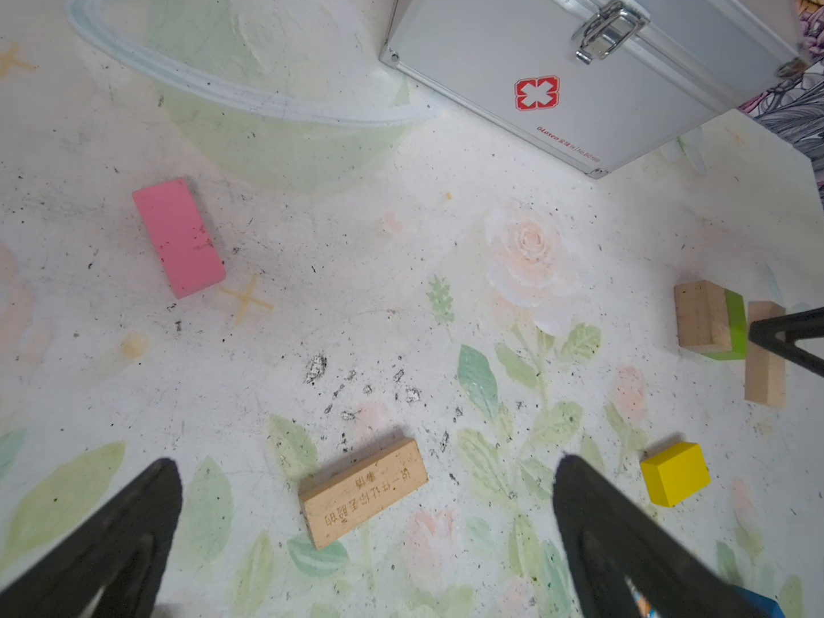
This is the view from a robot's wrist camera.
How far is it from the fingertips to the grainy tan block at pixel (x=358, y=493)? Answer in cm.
approx 15 centimeters

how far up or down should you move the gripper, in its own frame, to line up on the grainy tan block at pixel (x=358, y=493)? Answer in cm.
You'd move 12 centimeters down.

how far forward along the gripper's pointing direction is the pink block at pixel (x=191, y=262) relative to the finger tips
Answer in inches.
Around 5 inches to go.

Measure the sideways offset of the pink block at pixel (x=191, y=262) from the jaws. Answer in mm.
Maybe 99 millimeters to the left.

